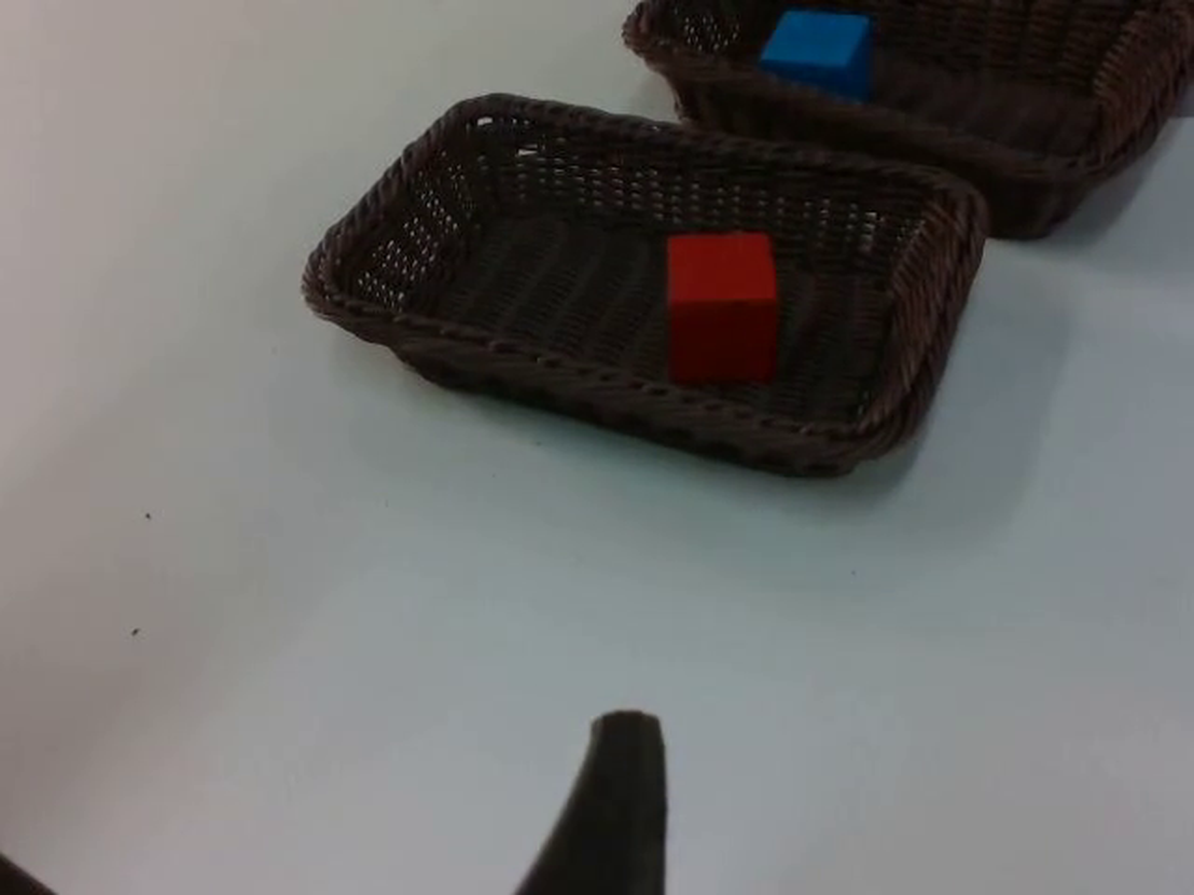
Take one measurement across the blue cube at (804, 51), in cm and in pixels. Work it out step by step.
Actual size ≈ 5.8 cm
Opposite edges: (765, 47), (869, 58)
Size in the image = sqrt((869 - 765)^2 + (58 - 47)^2) = 105 px
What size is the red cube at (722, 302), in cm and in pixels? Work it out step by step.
Actual size ≈ 6.7 cm
Opposite edges: (721, 236), (725, 381)
Size in the image = sqrt((725 - 721)^2 + (381 - 236)^2) = 145 px
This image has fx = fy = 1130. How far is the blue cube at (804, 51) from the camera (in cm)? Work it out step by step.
Depth = focal length * actual size / size in the image = 1130 * 5.8 / 105 = 62.4 cm
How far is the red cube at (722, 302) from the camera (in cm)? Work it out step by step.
Depth = focal length * actual size / size in the image = 1130 * 6.7 / 145 = 52.2 cm
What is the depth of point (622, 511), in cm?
50.1
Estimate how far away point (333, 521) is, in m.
0.510
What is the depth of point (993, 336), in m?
0.561
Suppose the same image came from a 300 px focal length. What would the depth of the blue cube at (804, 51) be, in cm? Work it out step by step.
Depth = focal length * actual size / size in the image = 300 * 5.8 / 105 = 16.6 cm
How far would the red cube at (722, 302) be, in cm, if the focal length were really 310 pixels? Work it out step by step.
Depth = focal length * actual size / size in the image = 310 * 6.7 / 145 = 14.3 cm
